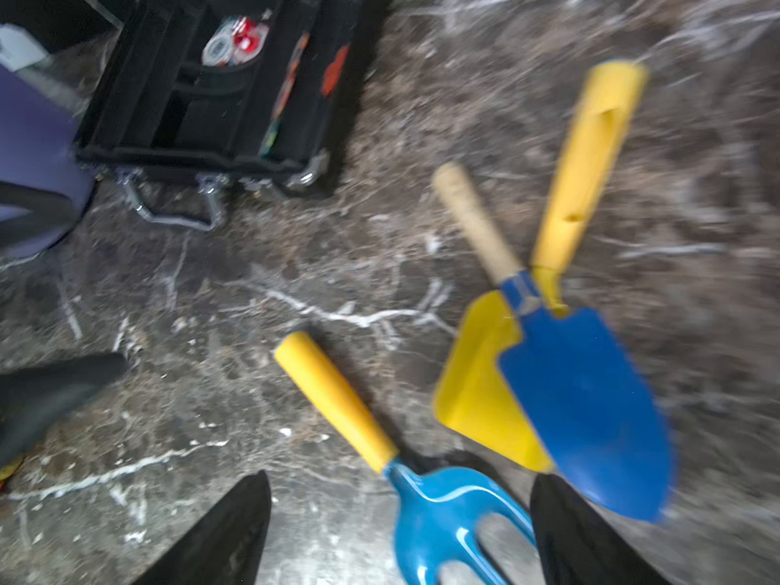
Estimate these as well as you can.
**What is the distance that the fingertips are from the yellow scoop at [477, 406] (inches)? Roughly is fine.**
Around 4 inches.

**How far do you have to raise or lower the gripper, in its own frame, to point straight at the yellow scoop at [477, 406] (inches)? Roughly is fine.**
2 inches down.

